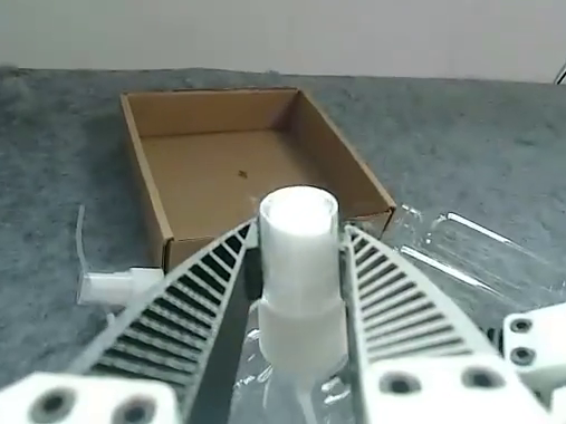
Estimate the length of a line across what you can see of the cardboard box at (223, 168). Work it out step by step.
Real span ≈ 17.5 cm
Endpoints: (139, 183), (349, 147)
Span in pixels = √((349 − 139)² + (183 − 147)²) = 213 px
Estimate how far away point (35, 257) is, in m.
0.345
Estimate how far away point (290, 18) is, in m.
0.574
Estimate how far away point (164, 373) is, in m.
0.085
